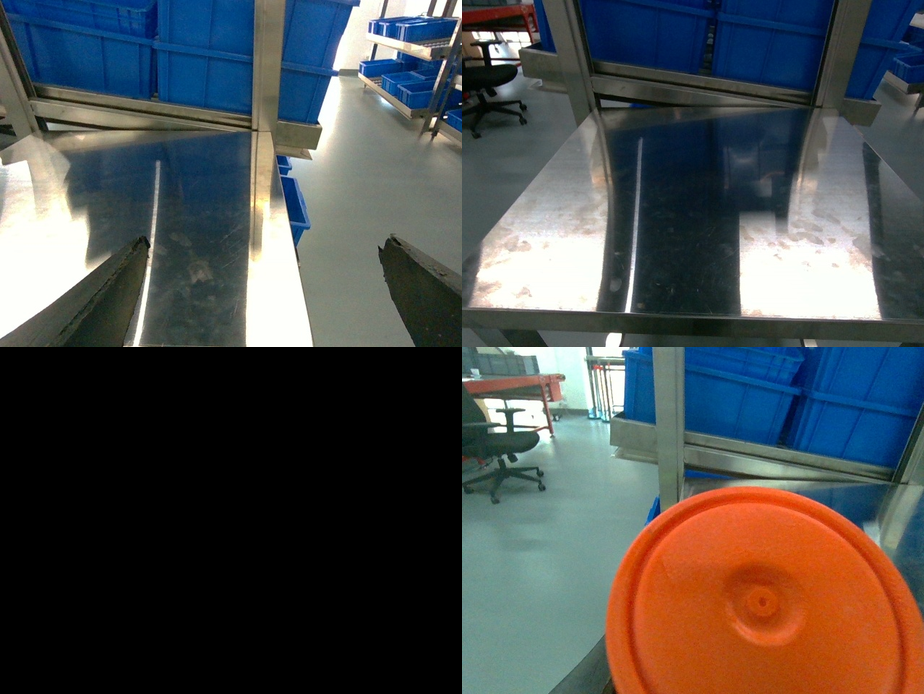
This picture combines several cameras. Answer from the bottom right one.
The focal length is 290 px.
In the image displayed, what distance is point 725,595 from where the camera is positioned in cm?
7.5

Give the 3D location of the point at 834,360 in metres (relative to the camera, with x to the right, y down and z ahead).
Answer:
(0.326, -0.395, 0.685)

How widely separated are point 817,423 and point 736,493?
0.791 meters

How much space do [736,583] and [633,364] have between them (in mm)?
785

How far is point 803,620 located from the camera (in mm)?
72

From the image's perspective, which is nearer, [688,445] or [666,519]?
[666,519]

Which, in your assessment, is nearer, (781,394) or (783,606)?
(783,606)

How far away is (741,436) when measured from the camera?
836mm

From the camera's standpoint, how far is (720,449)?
2.512 feet

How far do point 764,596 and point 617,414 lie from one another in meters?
0.777

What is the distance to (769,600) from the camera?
73 millimetres

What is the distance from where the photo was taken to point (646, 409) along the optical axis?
30.39 inches

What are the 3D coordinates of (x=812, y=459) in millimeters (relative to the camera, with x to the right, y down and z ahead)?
(310, -179, 775)

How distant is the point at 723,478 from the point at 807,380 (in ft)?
1.105

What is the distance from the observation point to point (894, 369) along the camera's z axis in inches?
27.05

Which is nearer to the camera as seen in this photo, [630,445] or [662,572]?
[662,572]

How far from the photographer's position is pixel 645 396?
0.755 metres

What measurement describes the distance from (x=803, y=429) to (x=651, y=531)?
31.59 inches

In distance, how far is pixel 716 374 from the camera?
0.742 m

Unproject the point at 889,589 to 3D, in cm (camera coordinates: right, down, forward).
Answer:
(4.8, 1.6, 7.1)
